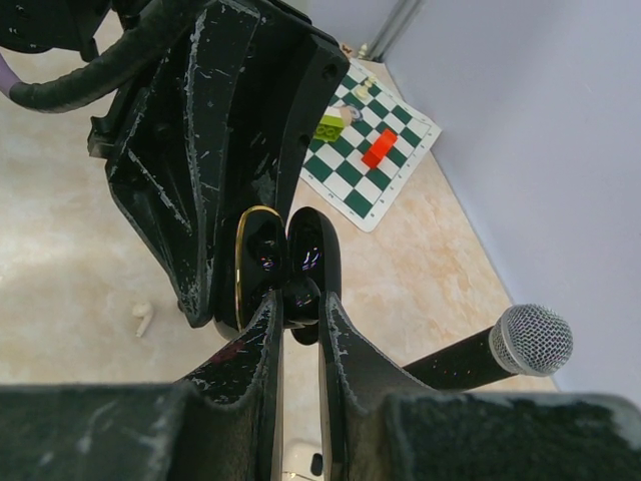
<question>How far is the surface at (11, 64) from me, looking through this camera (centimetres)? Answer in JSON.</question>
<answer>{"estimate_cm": 46.5}</answer>
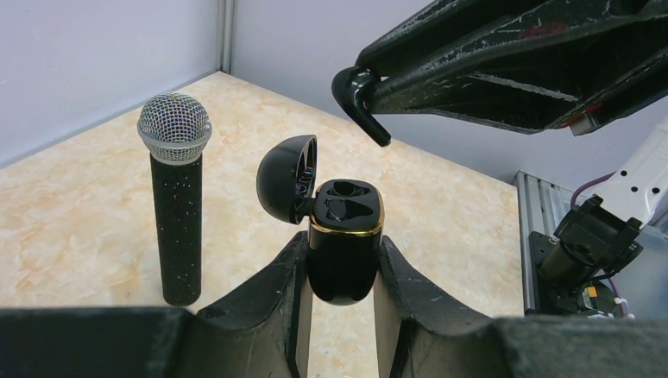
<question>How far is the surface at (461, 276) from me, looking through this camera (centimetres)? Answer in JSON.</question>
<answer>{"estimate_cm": 52.1}</answer>
